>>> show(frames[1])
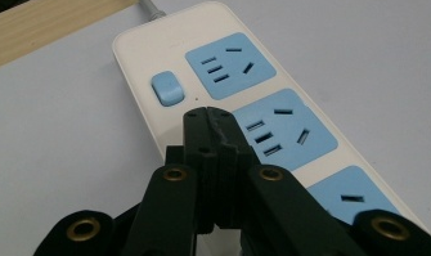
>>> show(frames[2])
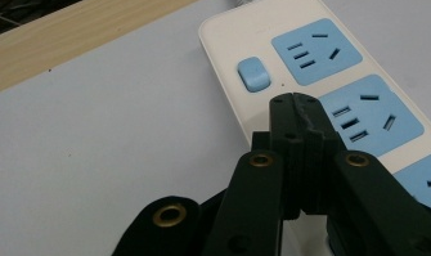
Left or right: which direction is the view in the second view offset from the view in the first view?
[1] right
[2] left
[2]
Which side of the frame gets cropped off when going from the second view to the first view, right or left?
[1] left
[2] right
[1]
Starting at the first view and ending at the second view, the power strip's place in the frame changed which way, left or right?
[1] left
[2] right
[2]
